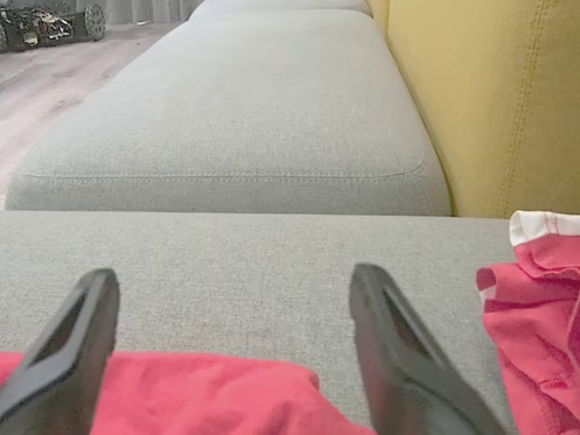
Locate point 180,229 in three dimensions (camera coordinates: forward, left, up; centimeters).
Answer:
(48.2, 9.3, -1.0)

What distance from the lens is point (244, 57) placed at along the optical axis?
1065mm

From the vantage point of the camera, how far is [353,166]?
2.285ft

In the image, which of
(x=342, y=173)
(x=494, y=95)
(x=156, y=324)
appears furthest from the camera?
(x=342, y=173)

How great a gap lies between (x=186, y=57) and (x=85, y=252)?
28.57 inches

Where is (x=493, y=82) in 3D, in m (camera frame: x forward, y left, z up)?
(0.625, -0.208, 0.140)

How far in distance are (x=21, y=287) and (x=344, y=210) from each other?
39.1 cm

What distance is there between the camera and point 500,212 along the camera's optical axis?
0.656m

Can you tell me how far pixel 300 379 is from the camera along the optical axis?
0.240 m

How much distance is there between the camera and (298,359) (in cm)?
32.1

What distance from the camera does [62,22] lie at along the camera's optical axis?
10.596 feet

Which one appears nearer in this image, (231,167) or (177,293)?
(177,293)

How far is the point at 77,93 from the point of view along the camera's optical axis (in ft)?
7.565

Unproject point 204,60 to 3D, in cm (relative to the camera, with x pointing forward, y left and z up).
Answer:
(105.6, 15.7, 28.9)

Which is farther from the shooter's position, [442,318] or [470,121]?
[470,121]

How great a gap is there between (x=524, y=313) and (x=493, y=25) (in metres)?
0.422

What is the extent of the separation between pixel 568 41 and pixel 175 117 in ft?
1.536

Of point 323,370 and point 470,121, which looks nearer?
point 323,370

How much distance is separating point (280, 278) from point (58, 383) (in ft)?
1.047

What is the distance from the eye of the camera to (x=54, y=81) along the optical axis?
2491 millimetres

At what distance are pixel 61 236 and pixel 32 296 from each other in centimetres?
10.1

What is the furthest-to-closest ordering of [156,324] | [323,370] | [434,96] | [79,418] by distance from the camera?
[434,96] > [156,324] > [323,370] > [79,418]

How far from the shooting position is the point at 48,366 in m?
0.082
